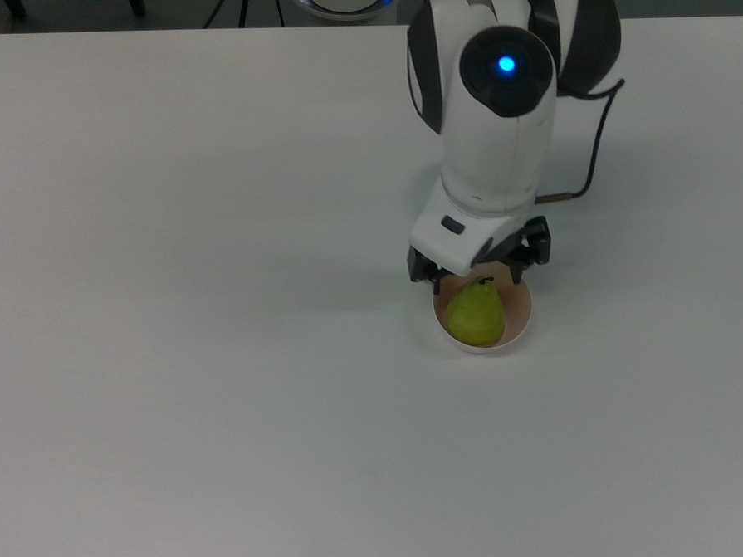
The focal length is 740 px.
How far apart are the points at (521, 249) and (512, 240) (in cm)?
10.0
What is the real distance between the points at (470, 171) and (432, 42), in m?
0.11
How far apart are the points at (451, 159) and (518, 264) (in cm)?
22.7
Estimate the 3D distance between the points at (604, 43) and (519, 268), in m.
0.27
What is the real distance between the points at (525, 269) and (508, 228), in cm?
17.9
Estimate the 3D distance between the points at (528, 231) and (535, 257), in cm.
5.3
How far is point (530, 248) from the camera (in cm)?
80.5
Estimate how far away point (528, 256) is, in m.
0.80
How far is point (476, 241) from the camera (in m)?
0.64
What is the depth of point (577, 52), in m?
0.61
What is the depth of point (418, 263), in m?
0.76
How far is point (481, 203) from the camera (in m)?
0.62
